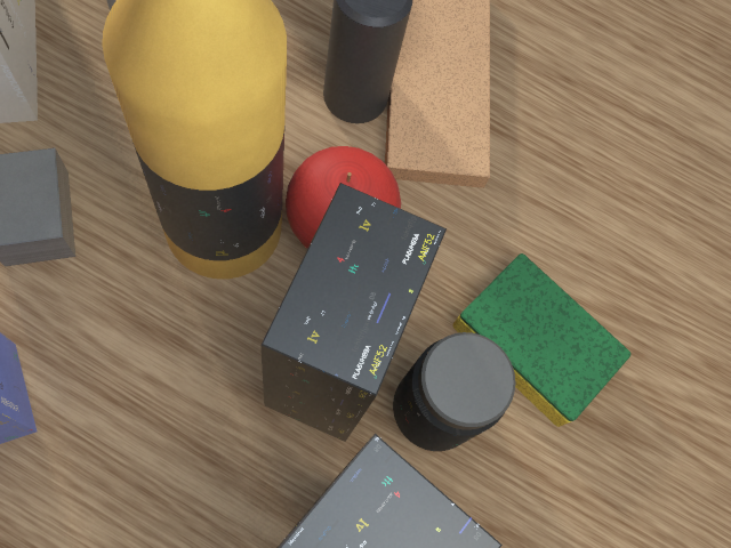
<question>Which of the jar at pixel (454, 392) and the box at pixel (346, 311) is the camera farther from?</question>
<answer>jar</answer>
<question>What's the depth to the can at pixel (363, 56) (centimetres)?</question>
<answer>55.1</answer>
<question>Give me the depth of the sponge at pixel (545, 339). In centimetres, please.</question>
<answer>56.5</answer>
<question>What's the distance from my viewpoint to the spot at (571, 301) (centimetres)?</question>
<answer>57.7</answer>
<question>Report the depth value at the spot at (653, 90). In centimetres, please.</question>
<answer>68.6</answer>
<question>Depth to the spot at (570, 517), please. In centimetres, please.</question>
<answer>55.8</answer>
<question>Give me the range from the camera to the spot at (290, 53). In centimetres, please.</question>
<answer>65.8</answer>
